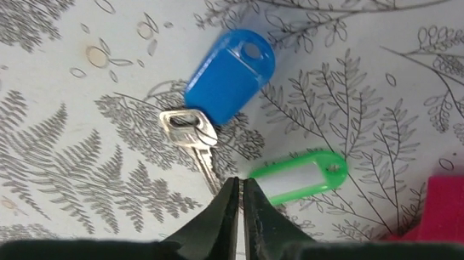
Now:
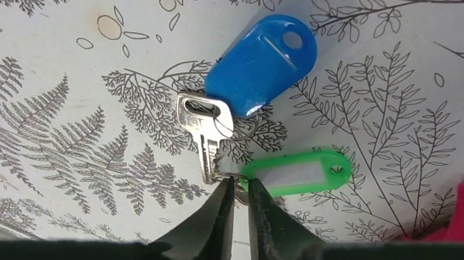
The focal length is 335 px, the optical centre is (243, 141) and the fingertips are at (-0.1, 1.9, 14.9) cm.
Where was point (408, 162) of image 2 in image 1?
[379, 160]
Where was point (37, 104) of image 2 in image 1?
[40, 131]
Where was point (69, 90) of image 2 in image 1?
[67, 116]
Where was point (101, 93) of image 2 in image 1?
[95, 117]
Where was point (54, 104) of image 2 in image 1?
[55, 129]
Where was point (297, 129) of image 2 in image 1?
[272, 136]
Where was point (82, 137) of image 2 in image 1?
[81, 159]
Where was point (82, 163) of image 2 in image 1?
[83, 184]
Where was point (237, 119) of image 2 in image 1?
[217, 130]
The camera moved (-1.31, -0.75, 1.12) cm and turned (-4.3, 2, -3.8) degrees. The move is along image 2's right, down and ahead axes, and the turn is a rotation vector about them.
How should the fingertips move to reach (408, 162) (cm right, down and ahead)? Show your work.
Same point in image 1: (379, 160)
Lens distortion: small
Without the rotation = (379, 160) rotated by (4.3, -2, 3.8) degrees = (365, 143)
Disparity in x = 365 - 408 = -43 px
Pixels from centre = 365 - 243 = 122 px
Depth = (focal length * move right - pixels from centre * move ahead) / disparity = (335 * (-1.31) - 122 * 1.12) / (-43) = (-438.85 - 136.64) / (-43) = -575.49 / (-43) = 13.4 cm
Right of the camera = (x - centre x) * depth / focal length = (408 - 243) * 13.4 / 335 = 6.6 cm
Down from the camera = (y - centre y) * depth / focal length = (162 - 141) * 13.4 / 335 = 0.8 cm
From the fingertips = (right, down, depth) - fingertips = (6.6, 0.8, 13.4) - (-0.1, 1.9, 14.9) = (6.7, -1.1, -1.5) cm
Would closing now pinch that exact spot? no
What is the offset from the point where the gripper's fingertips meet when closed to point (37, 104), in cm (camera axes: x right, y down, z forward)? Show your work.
Same point in image 1: (40, 131)
Lens distortion: small
Without the rotation = (40, 131) rotated by (4.3, -2, 3.8) degrees = (24, 91)
Disparity in x = 24 - 37 = -13 px
Pixels from centre = 24 - 243 = -219 px
Depth = (focal length * move right - pixels from centre * move ahead) / disparity = (335 * (-1.31) - (-219) * 1.12) / (-13) = (-438.85 - (-245.28)) / (-13) = -193.57 / (-13) = 14.9 cm
Right of the camera = (x - centre x) * depth / focal length = (37 - 243) * 14.9 / 335 = -9.2 cm
Down from the camera = (y - centre y) * depth / focal length = (104 - 141) * 14.9 / 335 = -1.6 cm
From the fingertips = (right, down, depth) - fingertips = (-9.2, -1.6, 14.9) - (-0.1, 1.9, 14.9) = (-9.1, -3.5, 0.0) cm
Would closing now pinch that exact spot? no
